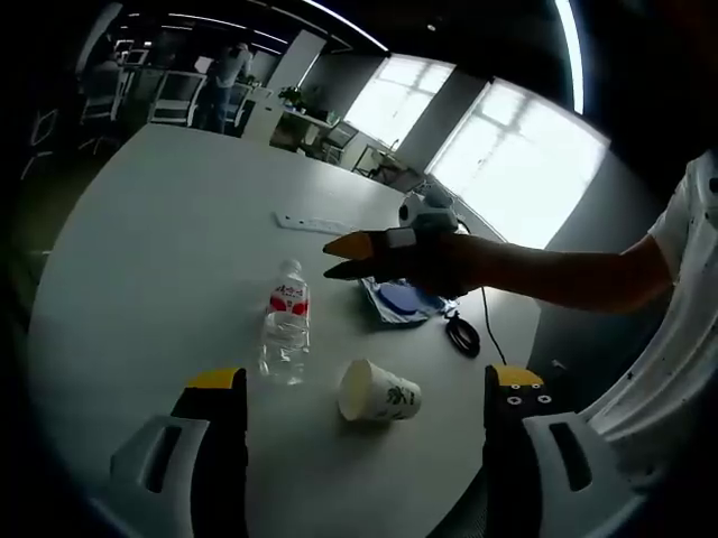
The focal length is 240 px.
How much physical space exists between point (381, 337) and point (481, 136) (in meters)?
2.977

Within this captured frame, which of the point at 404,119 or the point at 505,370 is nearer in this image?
the point at 505,370

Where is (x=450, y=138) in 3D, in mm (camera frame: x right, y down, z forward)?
(1102, -1671, 2620)

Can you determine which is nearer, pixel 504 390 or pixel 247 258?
pixel 504 390

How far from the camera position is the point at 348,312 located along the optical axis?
380 mm

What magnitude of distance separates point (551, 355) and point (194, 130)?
3087 millimetres

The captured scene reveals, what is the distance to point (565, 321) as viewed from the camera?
5.464ft

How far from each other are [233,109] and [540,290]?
3171 mm

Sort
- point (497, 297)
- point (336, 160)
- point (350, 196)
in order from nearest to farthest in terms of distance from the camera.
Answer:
point (350, 196) → point (497, 297) → point (336, 160)

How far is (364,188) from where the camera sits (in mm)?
1037

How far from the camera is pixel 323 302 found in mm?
366

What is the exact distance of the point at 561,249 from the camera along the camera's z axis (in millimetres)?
1722

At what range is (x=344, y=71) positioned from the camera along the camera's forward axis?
13.349 feet

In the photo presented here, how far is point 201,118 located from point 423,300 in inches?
108.78

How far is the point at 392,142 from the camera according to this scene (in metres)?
3.321

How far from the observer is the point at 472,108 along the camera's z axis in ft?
7.750

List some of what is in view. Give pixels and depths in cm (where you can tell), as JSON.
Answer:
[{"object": "clear water bottle", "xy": [285, 327]}, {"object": "white table", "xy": [168, 224], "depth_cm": 28.1}, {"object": "black cable", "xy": [460, 334]}, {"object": "white power strip", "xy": [314, 224], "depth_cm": 53.7}, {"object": "paper cup", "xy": [378, 392], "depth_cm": 21.7}]

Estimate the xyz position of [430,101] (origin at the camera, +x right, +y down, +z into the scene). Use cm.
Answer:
(94.1, -241.5, 275.1)
